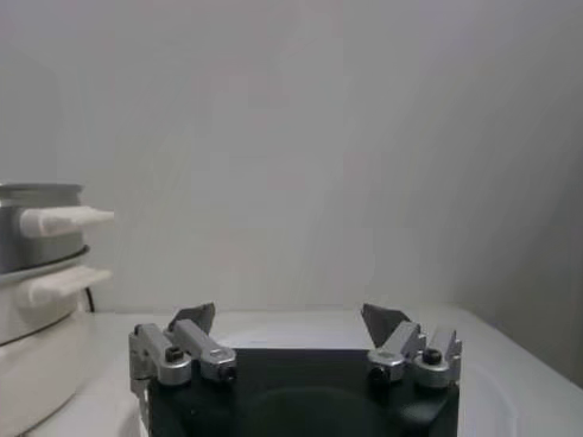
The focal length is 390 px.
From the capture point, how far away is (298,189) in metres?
0.68

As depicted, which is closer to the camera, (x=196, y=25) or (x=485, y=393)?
(x=485, y=393)

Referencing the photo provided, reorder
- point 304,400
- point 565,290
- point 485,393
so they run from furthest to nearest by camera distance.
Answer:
point 565,290 > point 485,393 > point 304,400

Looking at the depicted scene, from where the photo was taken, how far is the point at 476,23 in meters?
0.65

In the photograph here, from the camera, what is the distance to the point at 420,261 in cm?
70.2

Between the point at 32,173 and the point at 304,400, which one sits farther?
the point at 32,173

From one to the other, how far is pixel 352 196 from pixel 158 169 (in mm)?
339

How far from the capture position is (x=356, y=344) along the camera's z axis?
1.742 feet

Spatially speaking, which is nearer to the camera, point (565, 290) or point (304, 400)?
point (304, 400)

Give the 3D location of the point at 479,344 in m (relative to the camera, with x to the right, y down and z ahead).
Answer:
(0.249, 0.169, 0.528)

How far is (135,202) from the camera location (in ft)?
2.20

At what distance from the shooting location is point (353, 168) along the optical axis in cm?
67.3

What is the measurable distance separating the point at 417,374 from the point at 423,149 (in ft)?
1.92

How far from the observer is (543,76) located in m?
0.67

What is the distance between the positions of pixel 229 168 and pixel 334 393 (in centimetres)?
56.7

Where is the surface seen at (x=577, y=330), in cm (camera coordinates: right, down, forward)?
(51.9, 20.4, 72.8)

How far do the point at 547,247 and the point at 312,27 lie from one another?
560mm

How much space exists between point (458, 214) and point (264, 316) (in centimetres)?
38.2

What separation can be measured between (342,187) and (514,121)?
12.27 inches

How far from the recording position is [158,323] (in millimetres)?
617

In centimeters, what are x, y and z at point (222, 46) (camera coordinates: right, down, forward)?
(-11.6, -28.7, 64.6)

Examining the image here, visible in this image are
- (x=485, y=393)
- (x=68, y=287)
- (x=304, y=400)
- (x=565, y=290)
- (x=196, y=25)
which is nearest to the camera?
(x=304, y=400)

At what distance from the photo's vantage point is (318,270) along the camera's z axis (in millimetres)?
697
